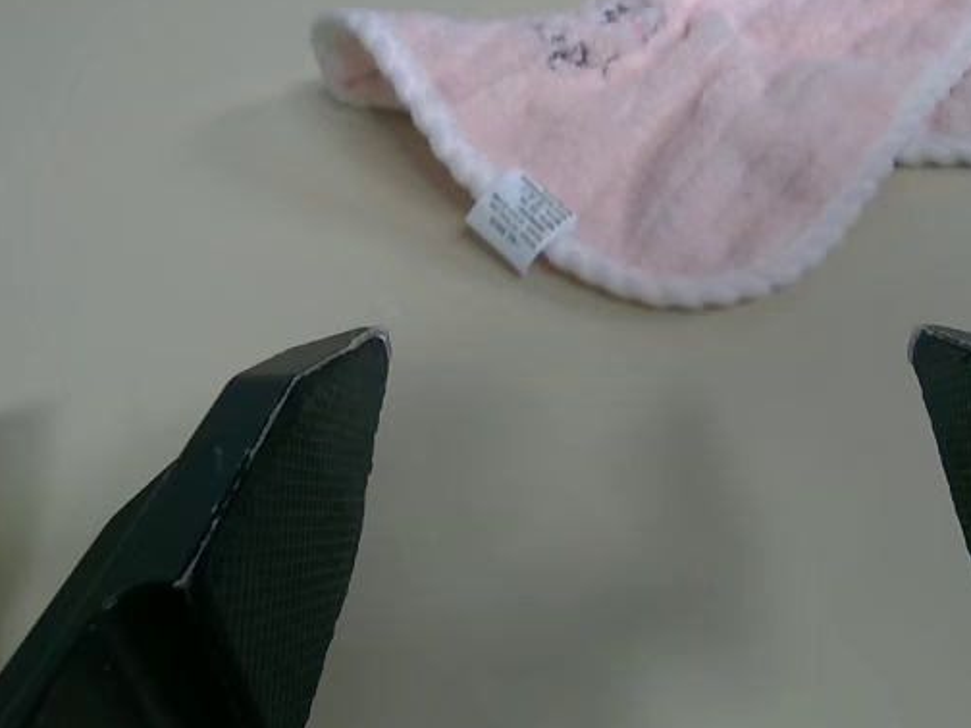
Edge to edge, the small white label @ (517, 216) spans 2.3 cm.
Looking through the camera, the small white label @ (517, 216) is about 21.5 cm away.
